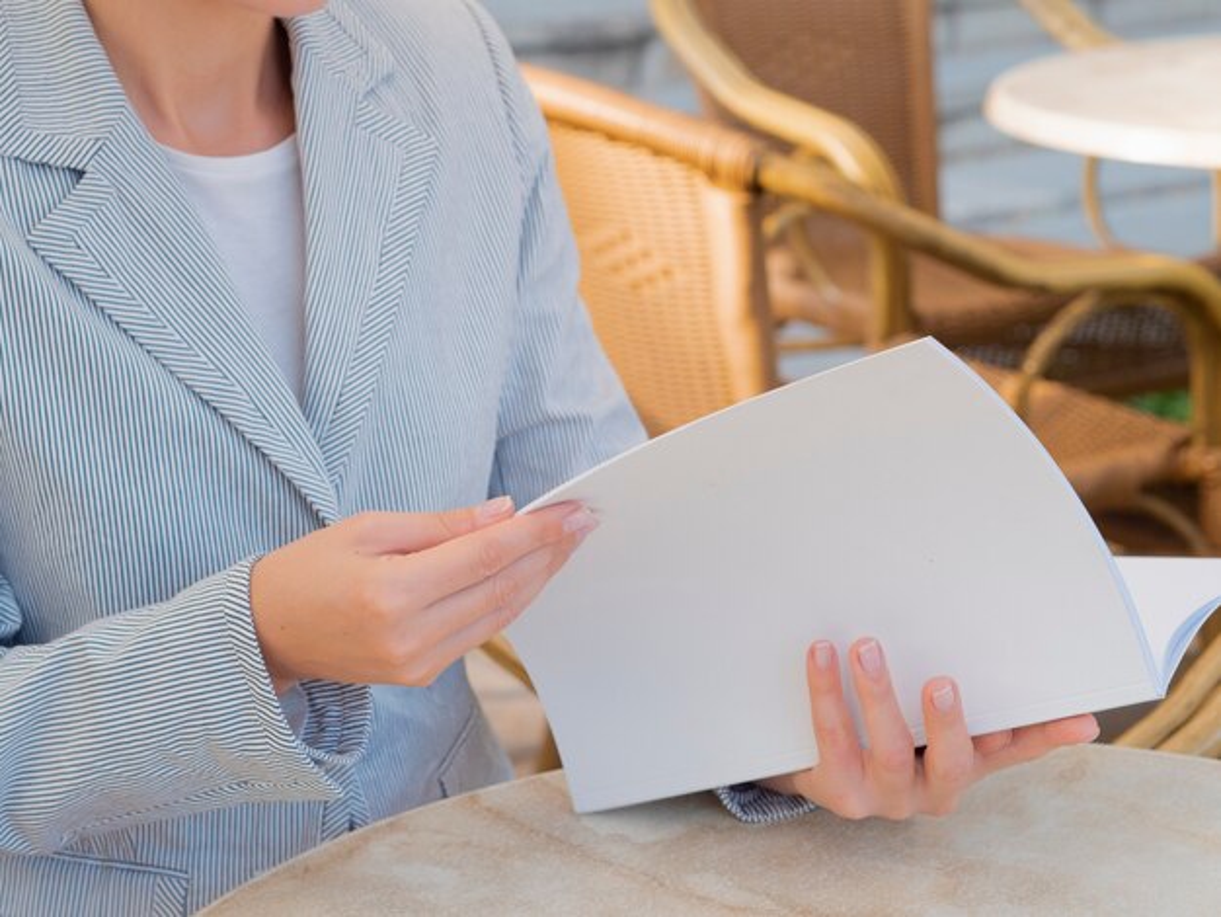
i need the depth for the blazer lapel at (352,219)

1.73 m

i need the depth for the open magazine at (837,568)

1.47 m

